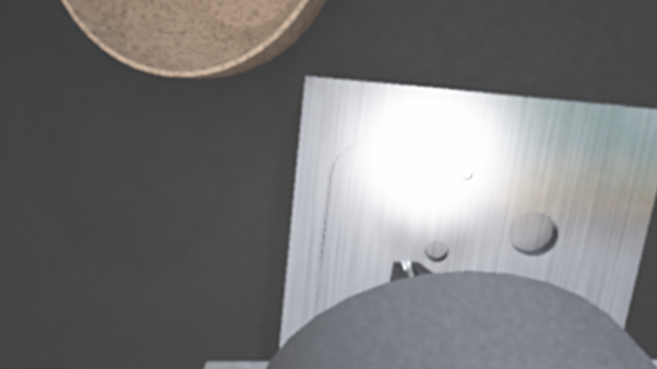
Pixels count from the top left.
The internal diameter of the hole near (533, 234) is 0.8 in.
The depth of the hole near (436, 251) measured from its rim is 0.3 in.
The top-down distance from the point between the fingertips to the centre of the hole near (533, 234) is 2.1 in.
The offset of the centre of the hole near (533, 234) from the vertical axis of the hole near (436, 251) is 1.7 in.
